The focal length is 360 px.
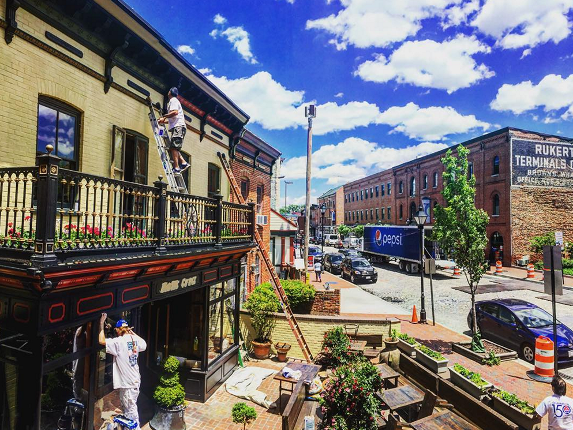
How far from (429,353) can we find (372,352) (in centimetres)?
181

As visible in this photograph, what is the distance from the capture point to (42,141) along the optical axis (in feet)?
20.4

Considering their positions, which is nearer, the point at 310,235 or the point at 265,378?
the point at 265,378

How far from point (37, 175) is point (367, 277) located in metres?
24.3

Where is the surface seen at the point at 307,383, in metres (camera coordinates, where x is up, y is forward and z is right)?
(-3.92, 8.28, 0.50)

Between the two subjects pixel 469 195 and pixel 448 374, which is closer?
pixel 448 374

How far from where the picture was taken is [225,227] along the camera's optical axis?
9.04 metres

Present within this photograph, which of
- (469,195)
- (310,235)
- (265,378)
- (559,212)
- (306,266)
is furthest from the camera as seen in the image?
(310,235)

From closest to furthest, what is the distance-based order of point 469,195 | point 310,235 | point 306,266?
1. point 469,195
2. point 306,266
3. point 310,235

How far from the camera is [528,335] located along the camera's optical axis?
37.8ft

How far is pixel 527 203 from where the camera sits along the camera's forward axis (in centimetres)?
3358

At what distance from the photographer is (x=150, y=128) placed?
8.92 m

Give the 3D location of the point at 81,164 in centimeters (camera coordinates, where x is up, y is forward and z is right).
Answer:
(97, 679, -391)

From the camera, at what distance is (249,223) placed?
34.5ft

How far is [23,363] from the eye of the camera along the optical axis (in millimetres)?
4723

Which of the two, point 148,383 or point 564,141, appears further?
point 564,141

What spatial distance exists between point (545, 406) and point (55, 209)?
787 cm

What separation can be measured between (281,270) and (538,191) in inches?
1075

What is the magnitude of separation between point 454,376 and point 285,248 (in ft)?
51.0

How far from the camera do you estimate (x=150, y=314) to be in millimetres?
8914

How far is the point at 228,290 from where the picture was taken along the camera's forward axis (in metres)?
10.8

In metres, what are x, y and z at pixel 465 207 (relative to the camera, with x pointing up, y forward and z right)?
(0.26, 12.12, 6.11)

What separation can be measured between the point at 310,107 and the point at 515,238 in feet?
81.7
